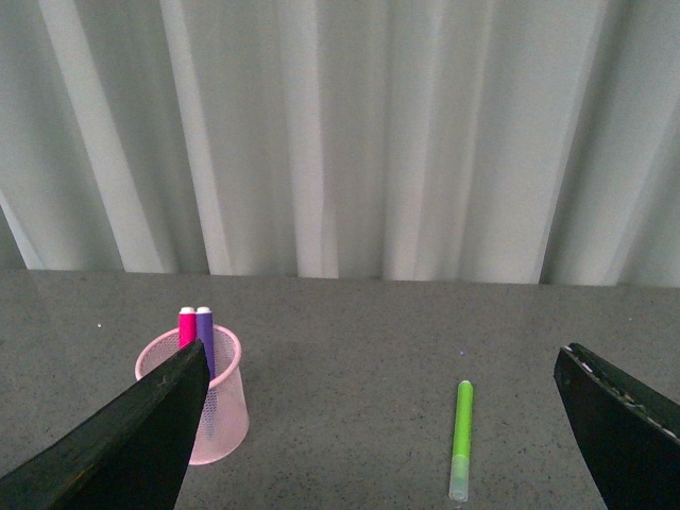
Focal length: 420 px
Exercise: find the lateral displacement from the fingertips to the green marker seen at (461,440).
0.104 m right.
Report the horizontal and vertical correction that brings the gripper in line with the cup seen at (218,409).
0.111 m left, then 0.218 m down.
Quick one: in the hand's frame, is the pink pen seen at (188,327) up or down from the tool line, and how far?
0.173 m down.
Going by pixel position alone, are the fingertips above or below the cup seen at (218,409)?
Above.
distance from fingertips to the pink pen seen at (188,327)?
0.316 m.
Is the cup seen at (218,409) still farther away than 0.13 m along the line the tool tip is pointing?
Yes.
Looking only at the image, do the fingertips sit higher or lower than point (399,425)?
Higher.
